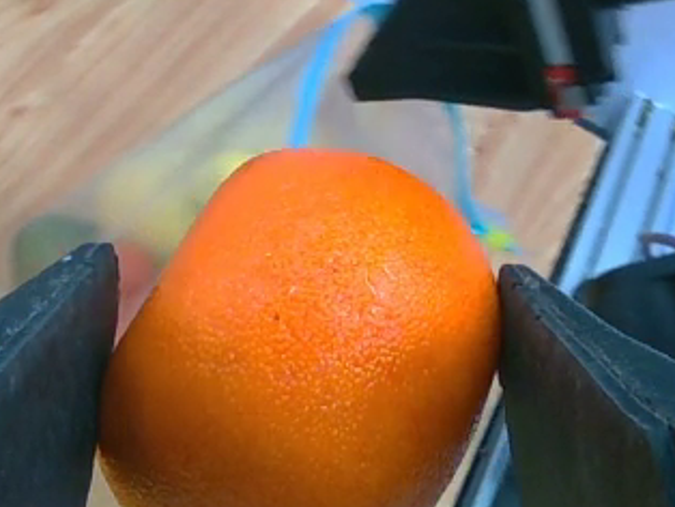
**Compare the depth of the spot at pixel (602, 13) and the spot at pixel (549, 183); which is closer to the camera?
(A) the spot at pixel (549, 183)
(B) the spot at pixel (602, 13)**
(B) the spot at pixel (602, 13)

**Compare the depth of the spot at pixel (222, 41) and the spot at pixel (484, 327); which is closer to the camera?
(A) the spot at pixel (222, 41)
(B) the spot at pixel (484, 327)**
(B) the spot at pixel (484, 327)

**Compare the depth of the spot at pixel (450, 409) and the spot at pixel (592, 392); which is closer to the camera?
(A) the spot at pixel (592, 392)
(B) the spot at pixel (450, 409)**
(A) the spot at pixel (592, 392)

**Along the viewing direction, how far away is the spot at pixel (243, 445)?
(A) 19.2cm
(B) 11.5cm**
(B) 11.5cm

**Please give distance of the spot at pixel (592, 392) from the spot at pixel (484, 327).
(A) 5.2cm
(B) 2.5cm
(C) 7.4cm
(D) 3.6cm**
(D) 3.6cm

